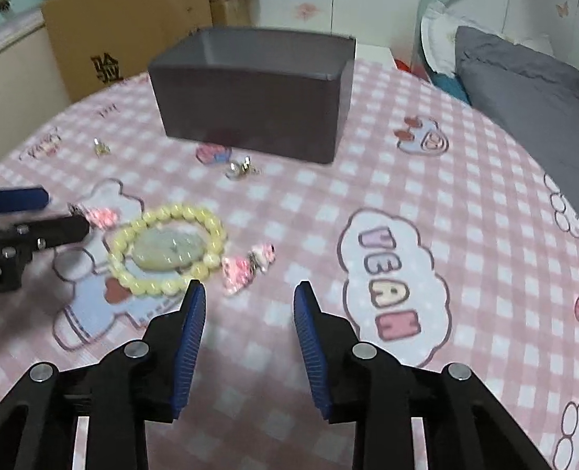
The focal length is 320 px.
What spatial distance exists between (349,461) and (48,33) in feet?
3.815

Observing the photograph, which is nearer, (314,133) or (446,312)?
(446,312)

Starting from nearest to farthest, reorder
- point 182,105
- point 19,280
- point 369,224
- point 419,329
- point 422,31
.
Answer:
point 19,280
point 419,329
point 369,224
point 182,105
point 422,31

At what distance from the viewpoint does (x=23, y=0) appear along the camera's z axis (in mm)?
558

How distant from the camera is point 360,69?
1.057ft

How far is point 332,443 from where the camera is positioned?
11.7 centimetres

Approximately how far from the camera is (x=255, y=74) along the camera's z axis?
0.182 metres

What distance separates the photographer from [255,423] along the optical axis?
0.122 m

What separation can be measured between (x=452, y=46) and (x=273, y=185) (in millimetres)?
1174

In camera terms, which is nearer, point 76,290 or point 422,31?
point 76,290

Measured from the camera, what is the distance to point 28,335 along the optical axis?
0.134 metres

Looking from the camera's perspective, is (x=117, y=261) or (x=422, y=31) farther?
(x=422, y=31)

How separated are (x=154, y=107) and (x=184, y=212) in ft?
0.507

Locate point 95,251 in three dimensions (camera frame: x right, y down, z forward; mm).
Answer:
(-119, 12, 174)

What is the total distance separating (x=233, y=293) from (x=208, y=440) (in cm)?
7.5

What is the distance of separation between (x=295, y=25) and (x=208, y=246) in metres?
1.380

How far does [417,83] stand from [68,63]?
100.4 cm

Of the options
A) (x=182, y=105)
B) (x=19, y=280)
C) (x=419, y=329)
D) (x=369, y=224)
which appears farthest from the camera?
(x=182, y=105)

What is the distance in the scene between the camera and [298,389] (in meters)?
0.132

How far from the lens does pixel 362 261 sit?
0.176m

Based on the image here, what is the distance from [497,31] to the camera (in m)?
0.993

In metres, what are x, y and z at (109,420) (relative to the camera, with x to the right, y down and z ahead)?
(-0.035, 0.040, 0.052)

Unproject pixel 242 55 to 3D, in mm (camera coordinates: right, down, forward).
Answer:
(-30, -123, 197)
